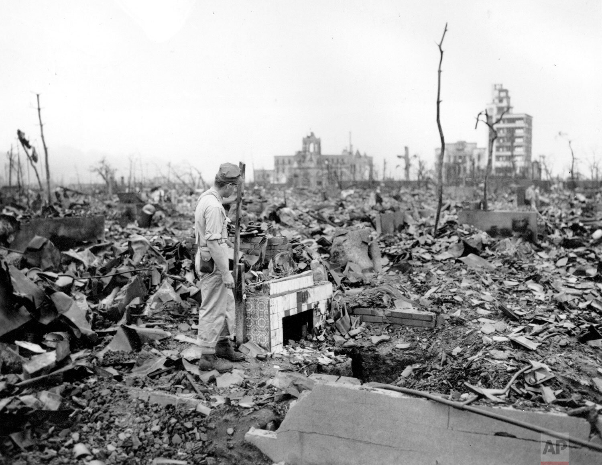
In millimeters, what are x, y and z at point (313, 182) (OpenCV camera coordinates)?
(1283, -5069, 50281)

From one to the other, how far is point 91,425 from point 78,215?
11628mm

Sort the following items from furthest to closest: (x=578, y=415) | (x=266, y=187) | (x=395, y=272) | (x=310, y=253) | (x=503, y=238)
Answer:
(x=266, y=187) → (x=503, y=238) → (x=395, y=272) → (x=310, y=253) → (x=578, y=415)

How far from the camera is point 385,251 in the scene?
10.7m

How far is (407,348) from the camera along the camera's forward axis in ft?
18.9

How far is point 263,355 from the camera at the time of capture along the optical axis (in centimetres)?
506

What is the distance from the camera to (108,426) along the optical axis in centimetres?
358

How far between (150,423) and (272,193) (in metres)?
31.8

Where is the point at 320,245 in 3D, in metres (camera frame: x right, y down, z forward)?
(0.40, 0.26, 10.25)

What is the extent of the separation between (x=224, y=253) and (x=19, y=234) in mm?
8054

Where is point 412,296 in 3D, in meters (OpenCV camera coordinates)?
(1.73, 0.99, 7.70)

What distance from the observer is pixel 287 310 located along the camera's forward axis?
17.9ft

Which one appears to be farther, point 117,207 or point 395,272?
point 117,207

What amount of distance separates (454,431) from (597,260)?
8.51m

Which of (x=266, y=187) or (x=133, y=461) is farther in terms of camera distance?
(x=266, y=187)

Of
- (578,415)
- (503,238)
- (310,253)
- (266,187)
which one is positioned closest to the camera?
(578,415)

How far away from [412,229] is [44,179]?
76.3m

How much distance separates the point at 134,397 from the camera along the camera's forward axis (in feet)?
13.0

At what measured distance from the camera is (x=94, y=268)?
7895 mm

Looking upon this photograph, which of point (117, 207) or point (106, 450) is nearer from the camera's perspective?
point (106, 450)

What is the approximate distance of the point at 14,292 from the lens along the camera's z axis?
15.4 feet

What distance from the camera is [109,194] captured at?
1362 inches

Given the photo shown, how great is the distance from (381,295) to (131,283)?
3.45 metres
